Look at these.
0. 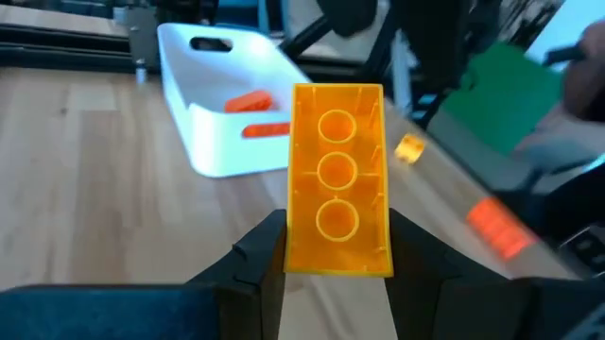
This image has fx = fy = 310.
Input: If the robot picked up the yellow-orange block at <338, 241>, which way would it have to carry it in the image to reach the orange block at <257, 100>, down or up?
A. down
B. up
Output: B
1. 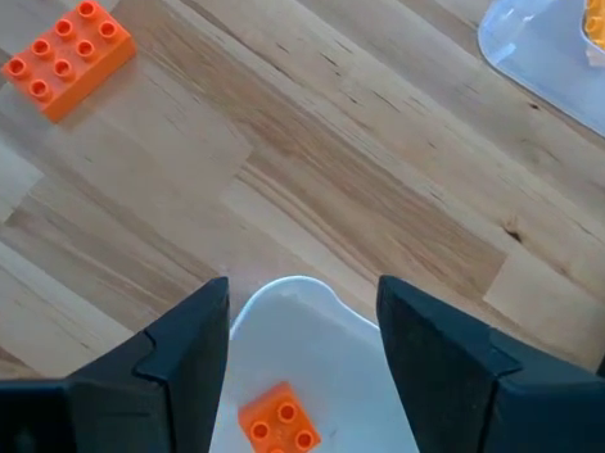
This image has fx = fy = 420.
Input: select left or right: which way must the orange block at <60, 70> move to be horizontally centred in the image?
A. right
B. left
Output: A
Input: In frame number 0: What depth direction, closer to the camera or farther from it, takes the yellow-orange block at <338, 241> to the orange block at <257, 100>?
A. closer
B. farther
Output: B
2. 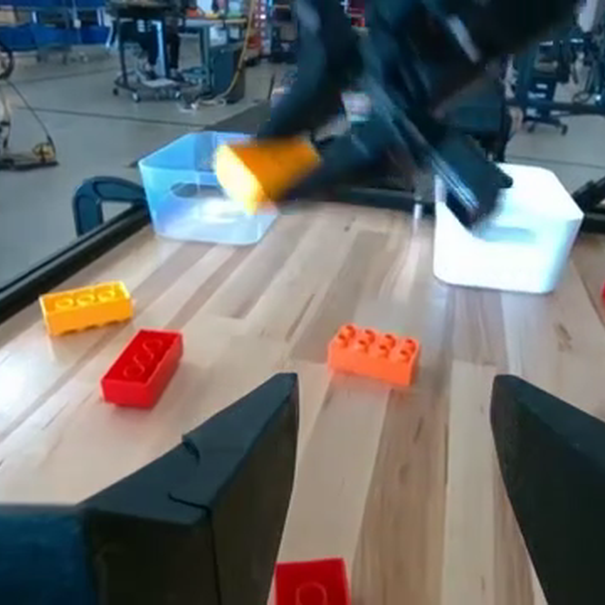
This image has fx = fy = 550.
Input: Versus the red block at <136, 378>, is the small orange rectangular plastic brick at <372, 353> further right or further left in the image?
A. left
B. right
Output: B
